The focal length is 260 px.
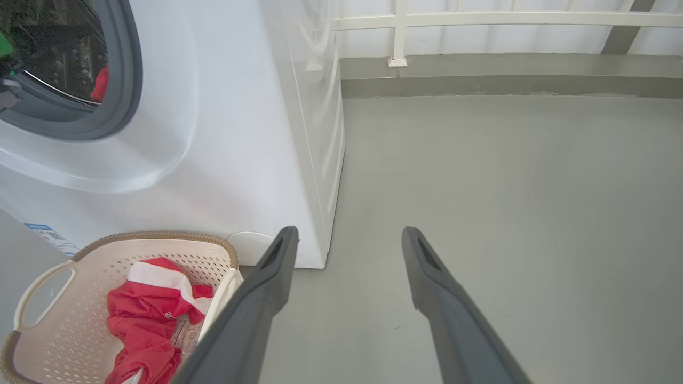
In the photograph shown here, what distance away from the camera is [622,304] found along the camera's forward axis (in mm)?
425

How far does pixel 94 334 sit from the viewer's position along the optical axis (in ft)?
1.392

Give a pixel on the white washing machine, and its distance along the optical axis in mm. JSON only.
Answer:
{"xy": [224, 128], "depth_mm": 288}

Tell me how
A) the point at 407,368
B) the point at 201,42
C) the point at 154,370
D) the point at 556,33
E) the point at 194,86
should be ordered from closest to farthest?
1. the point at 201,42
2. the point at 194,86
3. the point at 154,370
4. the point at 407,368
5. the point at 556,33

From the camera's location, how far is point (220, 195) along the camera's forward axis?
1.205 ft

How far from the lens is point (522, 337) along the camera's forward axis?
0.410 metres

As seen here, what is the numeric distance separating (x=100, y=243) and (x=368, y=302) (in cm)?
47.0

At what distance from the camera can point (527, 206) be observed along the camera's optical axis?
59.1cm

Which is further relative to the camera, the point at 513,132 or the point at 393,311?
the point at 513,132

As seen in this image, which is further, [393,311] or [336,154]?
[336,154]

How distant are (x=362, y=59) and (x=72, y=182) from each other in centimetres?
109.3

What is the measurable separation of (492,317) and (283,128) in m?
0.443

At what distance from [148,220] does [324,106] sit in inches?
13.89

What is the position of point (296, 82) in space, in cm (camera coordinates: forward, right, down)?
(29.4, -4.9, -14.7)

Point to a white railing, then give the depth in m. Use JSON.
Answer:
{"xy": [481, 21], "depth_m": 0.934}

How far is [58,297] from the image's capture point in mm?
372

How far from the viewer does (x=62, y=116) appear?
34.9 centimetres

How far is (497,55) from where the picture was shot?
1065mm

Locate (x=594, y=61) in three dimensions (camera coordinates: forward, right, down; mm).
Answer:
(973, 1001, -595)
